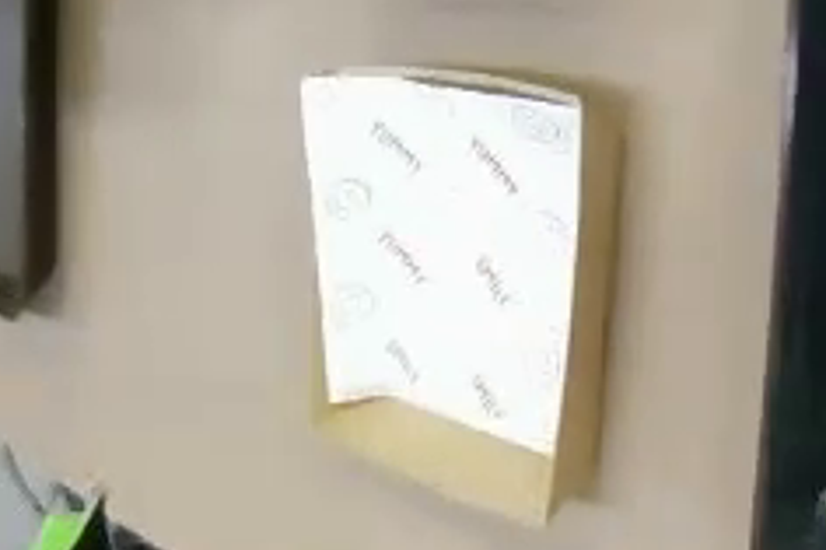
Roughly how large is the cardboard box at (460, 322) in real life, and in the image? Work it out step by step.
Real span ~ 14.9 cm
Endpoints: (460, 75), (460, 499)
Apparent span = 499 - 75 = 424 px
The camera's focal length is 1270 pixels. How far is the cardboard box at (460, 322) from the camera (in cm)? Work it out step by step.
Depth = focal length * real span / apparent span = 1270 * 14.9 / 424 = 44.6 cm
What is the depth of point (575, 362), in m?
0.41
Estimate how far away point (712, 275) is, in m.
0.39
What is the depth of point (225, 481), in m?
0.59
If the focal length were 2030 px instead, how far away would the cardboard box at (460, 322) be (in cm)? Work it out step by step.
Depth = focal length * real span / apparent span = 2030 * 14.9 / 424 = 71.3 cm
